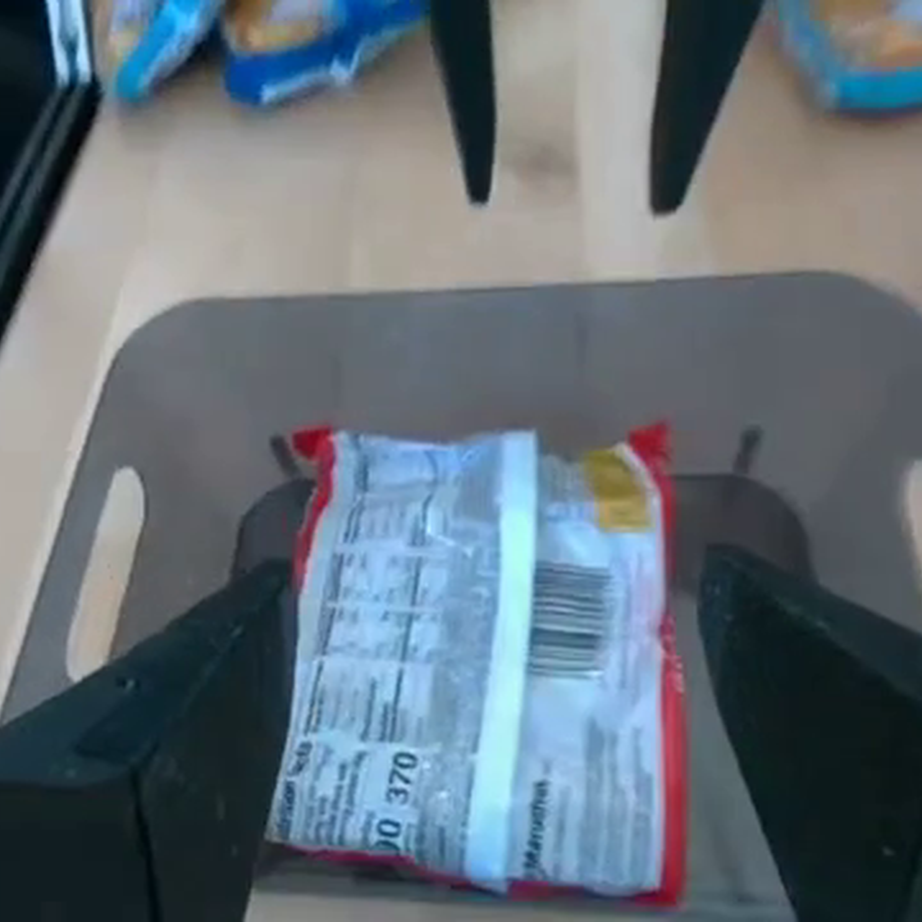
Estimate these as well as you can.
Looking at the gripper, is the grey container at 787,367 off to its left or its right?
The answer is right.
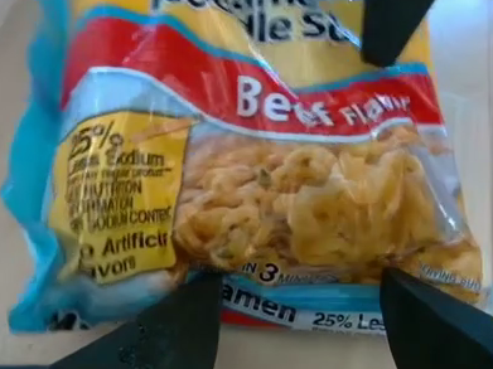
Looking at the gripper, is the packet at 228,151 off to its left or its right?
The answer is left.
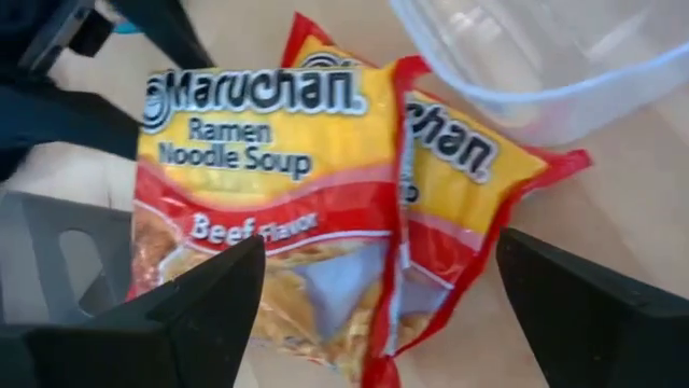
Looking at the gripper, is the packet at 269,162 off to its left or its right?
The answer is left.
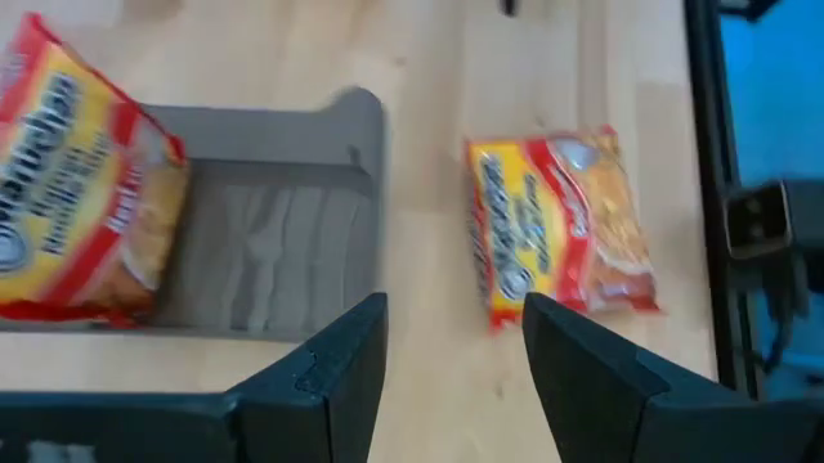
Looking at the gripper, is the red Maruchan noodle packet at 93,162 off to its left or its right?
The answer is left.
